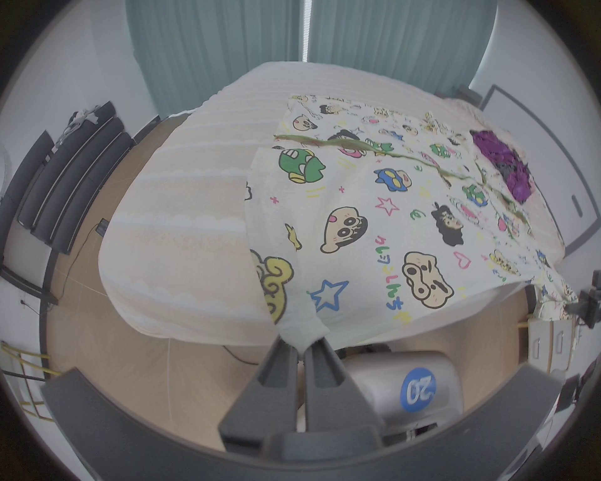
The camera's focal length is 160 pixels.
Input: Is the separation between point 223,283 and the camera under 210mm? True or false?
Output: True.
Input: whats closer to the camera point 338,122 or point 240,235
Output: point 240,235
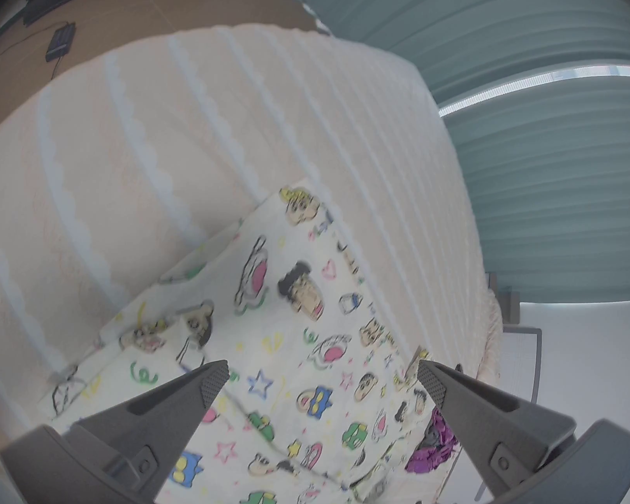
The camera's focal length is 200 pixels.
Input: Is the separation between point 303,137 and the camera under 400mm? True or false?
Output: True.
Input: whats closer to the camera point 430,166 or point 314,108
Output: point 314,108
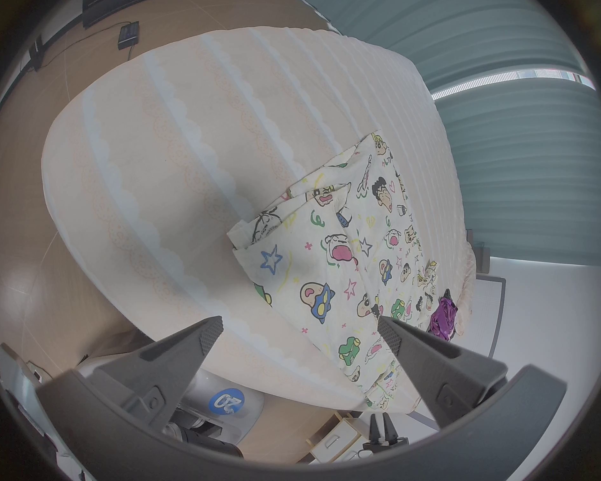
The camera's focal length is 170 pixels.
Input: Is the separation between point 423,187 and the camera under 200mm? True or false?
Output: False.
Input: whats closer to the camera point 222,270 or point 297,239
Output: point 222,270
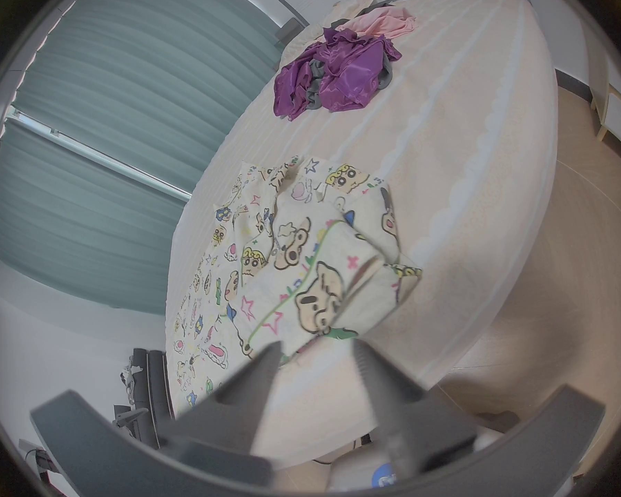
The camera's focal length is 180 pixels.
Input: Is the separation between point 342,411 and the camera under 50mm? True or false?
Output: False.
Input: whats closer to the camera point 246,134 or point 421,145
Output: point 421,145
